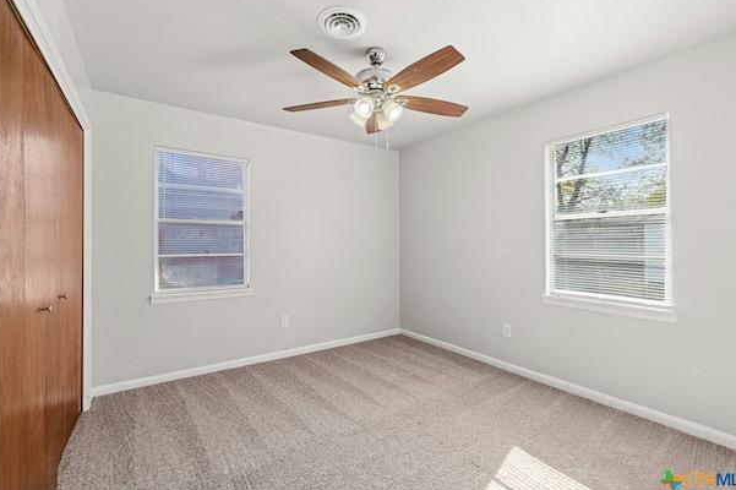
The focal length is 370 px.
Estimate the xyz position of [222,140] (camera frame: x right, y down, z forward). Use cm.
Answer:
(-146, -105, 370)

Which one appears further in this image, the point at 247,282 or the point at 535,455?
the point at 247,282

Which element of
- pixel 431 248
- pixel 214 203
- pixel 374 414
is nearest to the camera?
pixel 374 414

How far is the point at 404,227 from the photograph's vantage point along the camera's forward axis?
4.93 meters

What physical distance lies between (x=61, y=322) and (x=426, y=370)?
2885 millimetres

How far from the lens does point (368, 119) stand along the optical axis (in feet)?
8.41

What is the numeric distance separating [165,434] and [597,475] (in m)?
2.65

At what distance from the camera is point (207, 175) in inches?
145

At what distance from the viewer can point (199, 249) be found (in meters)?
3.64

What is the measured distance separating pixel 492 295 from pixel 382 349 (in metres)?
1.43

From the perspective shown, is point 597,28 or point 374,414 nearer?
point 597,28

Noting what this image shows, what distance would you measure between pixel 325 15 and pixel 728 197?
2.66 meters

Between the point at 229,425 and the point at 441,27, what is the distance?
9.66 feet

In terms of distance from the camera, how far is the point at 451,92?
3070 mm

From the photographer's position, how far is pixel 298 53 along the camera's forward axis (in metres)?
1.85

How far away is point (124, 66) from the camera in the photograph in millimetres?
2657

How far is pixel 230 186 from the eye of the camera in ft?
12.5

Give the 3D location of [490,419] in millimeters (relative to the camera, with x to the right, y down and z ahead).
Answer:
(887, 1264, 2643)

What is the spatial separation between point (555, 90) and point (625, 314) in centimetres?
187

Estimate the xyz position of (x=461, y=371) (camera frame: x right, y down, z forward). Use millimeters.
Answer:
(909, 1238, 3567)

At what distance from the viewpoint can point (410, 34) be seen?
2.23m

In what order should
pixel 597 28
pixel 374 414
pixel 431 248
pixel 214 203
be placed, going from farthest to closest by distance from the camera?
pixel 431 248 → pixel 214 203 → pixel 374 414 → pixel 597 28

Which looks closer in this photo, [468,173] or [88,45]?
[88,45]
